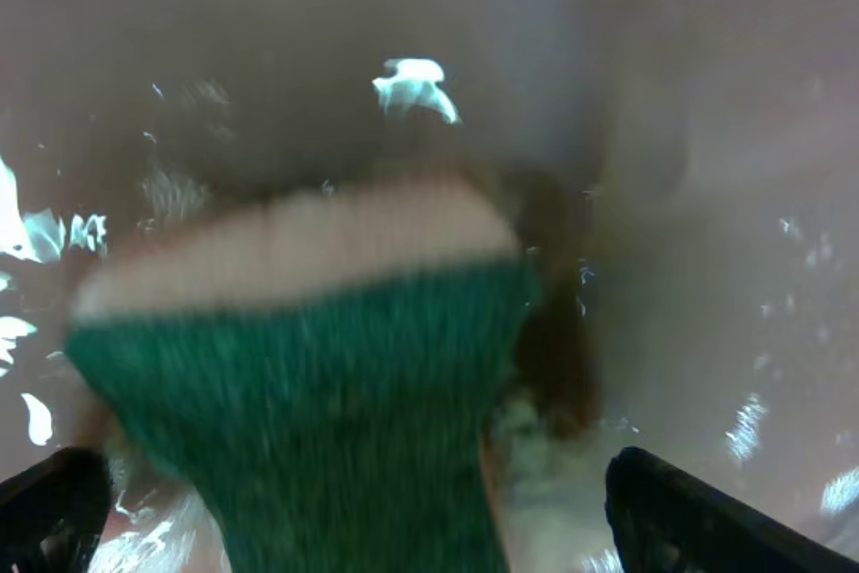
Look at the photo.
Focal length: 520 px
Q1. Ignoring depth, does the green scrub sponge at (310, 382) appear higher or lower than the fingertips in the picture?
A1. higher

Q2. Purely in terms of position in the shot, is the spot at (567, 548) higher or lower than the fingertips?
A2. lower

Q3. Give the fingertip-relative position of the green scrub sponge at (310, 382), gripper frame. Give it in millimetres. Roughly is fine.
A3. left 6 mm / up 27 mm / back 10 mm

